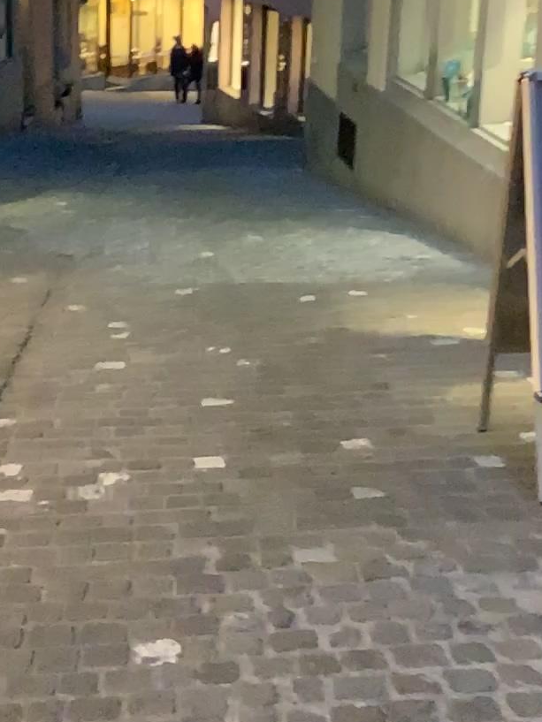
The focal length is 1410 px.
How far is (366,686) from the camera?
2703 mm

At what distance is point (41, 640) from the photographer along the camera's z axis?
2917 millimetres

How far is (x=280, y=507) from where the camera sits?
3.67m

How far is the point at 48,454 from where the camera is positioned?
13.4ft

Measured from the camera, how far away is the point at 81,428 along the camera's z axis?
4333 millimetres

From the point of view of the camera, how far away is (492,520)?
11.7ft

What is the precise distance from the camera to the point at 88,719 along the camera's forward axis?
2592mm
